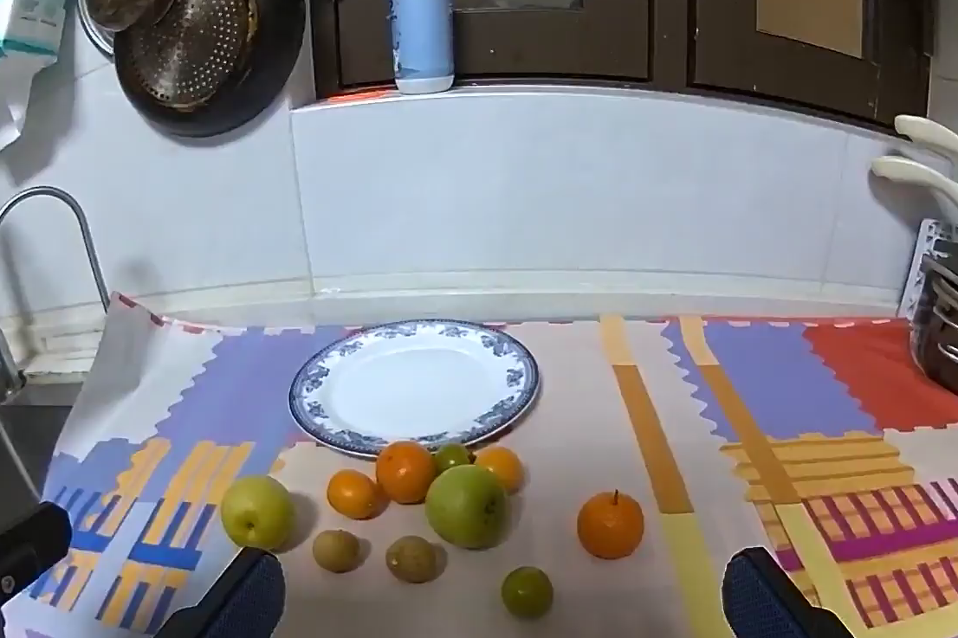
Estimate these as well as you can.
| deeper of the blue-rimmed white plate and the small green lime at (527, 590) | the blue-rimmed white plate |
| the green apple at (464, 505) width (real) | 5cm |
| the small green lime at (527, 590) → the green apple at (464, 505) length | 6cm |
